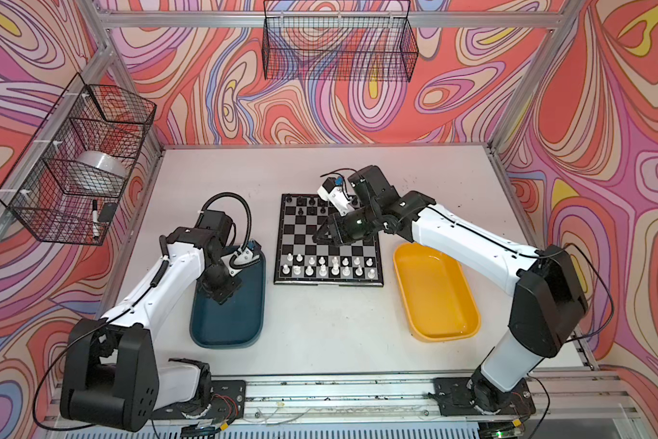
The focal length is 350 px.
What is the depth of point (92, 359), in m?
0.45
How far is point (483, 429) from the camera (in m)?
0.73
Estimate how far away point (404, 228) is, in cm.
61.5
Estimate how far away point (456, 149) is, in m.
1.26
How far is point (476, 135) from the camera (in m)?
1.27
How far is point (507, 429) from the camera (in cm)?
72.3
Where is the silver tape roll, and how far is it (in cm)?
(95, 164), 74.5 cm
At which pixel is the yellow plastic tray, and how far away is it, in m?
(439, 302), 0.897 m
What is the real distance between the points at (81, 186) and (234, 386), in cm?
53.6
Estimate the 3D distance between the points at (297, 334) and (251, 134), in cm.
68.3
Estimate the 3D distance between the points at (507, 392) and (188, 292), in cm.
67.8
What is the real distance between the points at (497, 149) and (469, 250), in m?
0.91
